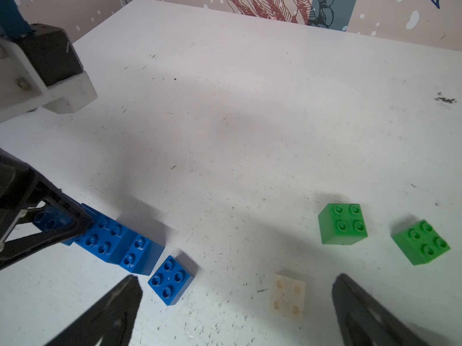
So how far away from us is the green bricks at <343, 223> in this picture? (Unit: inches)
7.7

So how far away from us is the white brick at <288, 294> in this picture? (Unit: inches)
7.3

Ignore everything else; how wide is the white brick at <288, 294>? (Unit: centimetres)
3.1

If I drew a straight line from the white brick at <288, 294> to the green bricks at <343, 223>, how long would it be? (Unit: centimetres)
8.3

